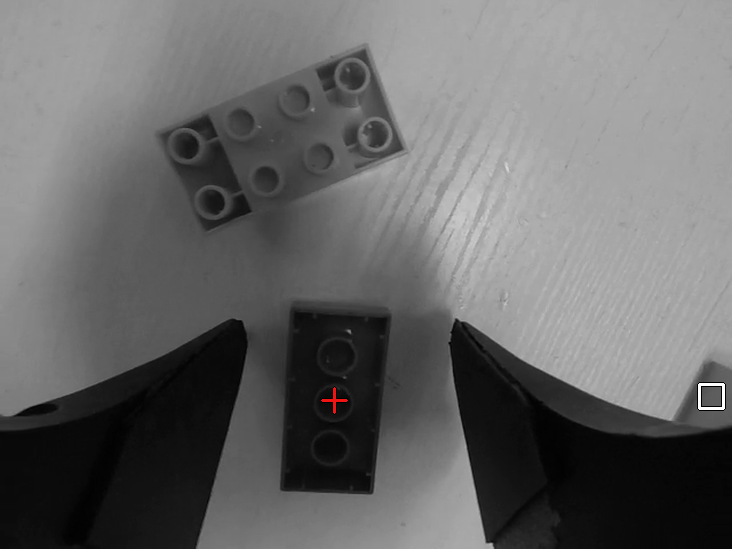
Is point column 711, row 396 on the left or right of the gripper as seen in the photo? Right.
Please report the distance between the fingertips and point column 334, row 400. Approx. 2.3 centimetres.
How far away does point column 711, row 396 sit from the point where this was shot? Approx. 15.9 centimetres.
